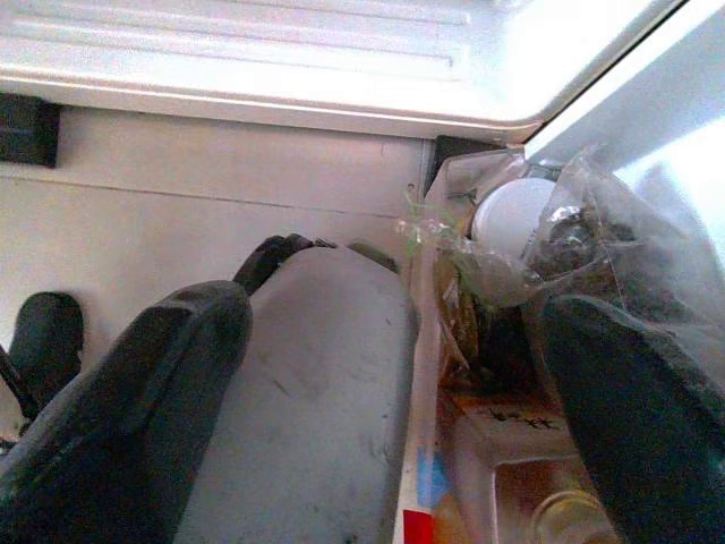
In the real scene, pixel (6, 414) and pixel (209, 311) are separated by 55.7 cm, point to point.
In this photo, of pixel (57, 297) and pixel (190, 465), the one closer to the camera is pixel (190, 465).
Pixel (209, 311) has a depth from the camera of 7.8 cm.
